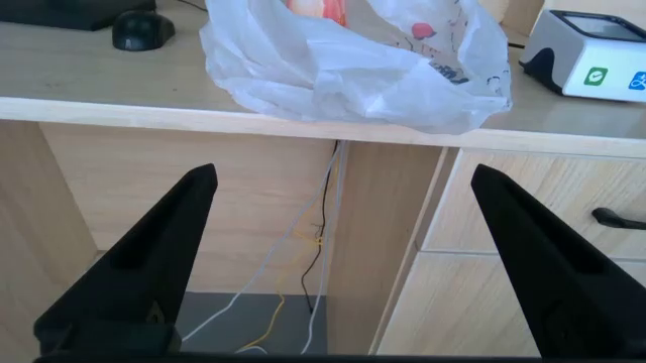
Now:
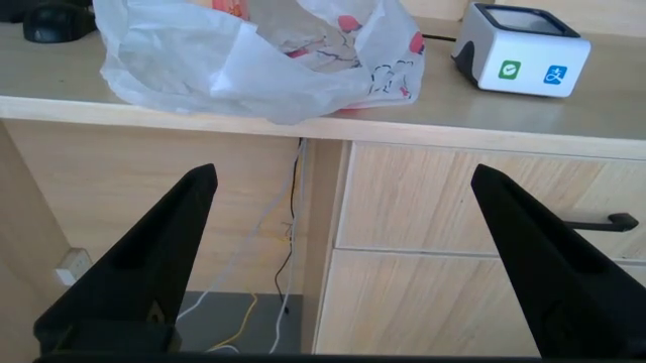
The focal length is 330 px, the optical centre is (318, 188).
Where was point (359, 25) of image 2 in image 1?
[433, 33]
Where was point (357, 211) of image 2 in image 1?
[447, 215]
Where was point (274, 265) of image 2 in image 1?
[302, 266]
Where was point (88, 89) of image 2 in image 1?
[199, 97]
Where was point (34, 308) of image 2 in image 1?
hidden
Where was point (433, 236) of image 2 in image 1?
hidden
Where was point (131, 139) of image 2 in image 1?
[168, 142]
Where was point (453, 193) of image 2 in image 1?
[544, 197]
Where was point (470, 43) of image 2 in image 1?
[548, 50]
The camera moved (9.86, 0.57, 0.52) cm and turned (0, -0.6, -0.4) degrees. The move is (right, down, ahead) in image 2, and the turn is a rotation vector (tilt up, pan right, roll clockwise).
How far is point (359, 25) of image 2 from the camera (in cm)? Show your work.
In image 1: (433, 33)
Lens distortion: small
Without the rotation = (433, 33) rotated by (0, 0.6, 0.4) degrees = (438, 33)
Disparity in x = 438 − 359 = 79 px
Pixels from centre = 438 − 318 = 120 px
Depth = (focal length × move right − pixels from centre × move ahead) ÷ disparity = (330 × 9.86 − 120 × 0.52) ÷ 79 = (3253.8 − 62.4) ÷ 79 = 3191.4 ÷ 79 = 40.4 cm
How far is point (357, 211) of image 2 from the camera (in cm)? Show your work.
In image 1: (447, 215)
Lens distortion: small
Without the rotation = (447, 215) rotated by (0, 0.6, 0.4) degrees = (451, 216)
Disparity in x = 451 − 357 = 94 px
Pixels from centre = 451 − 318 = 133 px
Depth = (focal length × move right − pixels from centre × move ahead) ÷ disparity = (330 × 9.86 − 133 × 0.52) ÷ 94 = (3253.8 − 69.16) ÷ 94 = 3184.64 ÷ 94 = 33.9 cm
